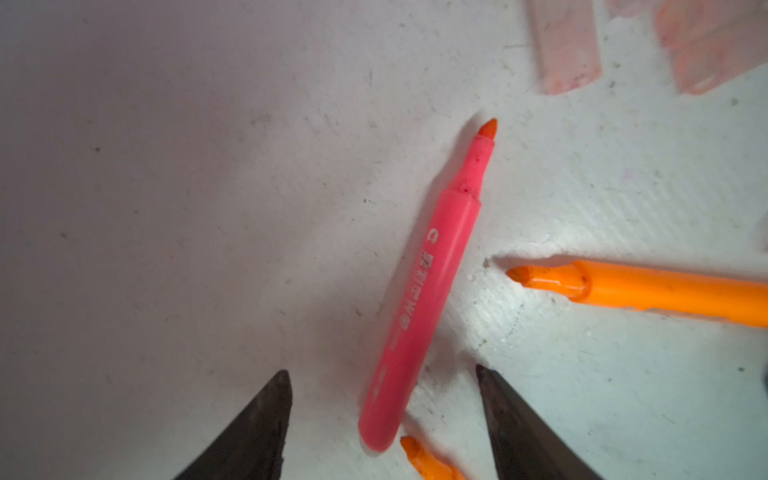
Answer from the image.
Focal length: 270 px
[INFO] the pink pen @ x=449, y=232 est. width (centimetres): 1.4
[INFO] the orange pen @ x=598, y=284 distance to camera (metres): 0.091
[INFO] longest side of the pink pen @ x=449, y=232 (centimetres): 12.1
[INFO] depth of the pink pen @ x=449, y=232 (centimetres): 9.2
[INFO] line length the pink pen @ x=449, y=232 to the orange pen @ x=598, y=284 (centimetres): 5.3
